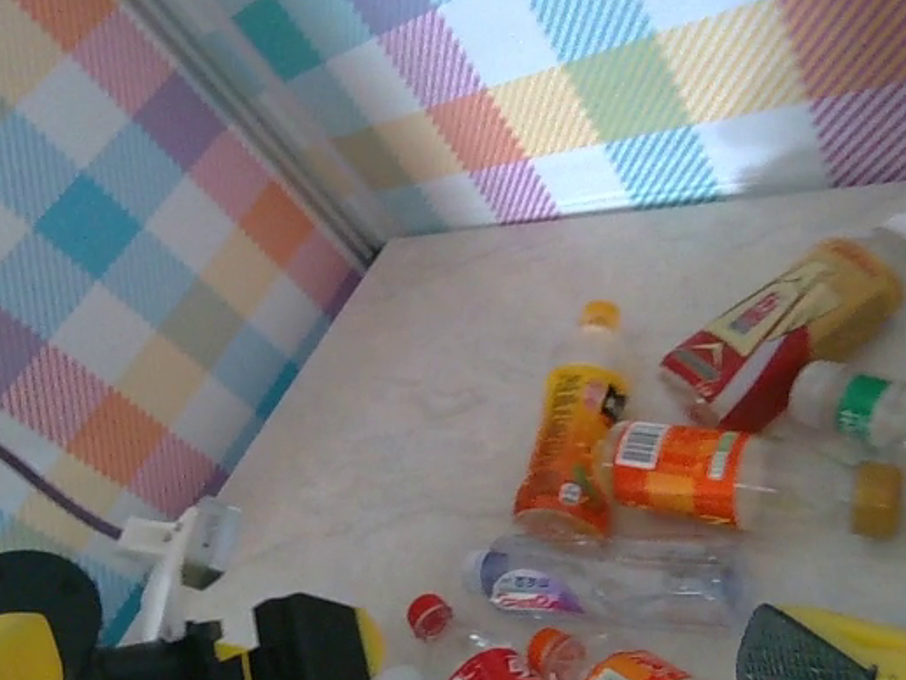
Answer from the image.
1. Which direction in the camera image, left or right, would you advise sending the gripper so it ends up nearer the orange bottle at column 572, row 428?
right
2. Taking x to grow rightward, would the offset dx = x_object - x_centre for the orange-label bottle at column 694, row 472 be negative or positive?
positive
3. If each half of the frame held a separate inventory, which half's inventory, left or right, would contain the orange-label bottle at column 694, row 472?
right
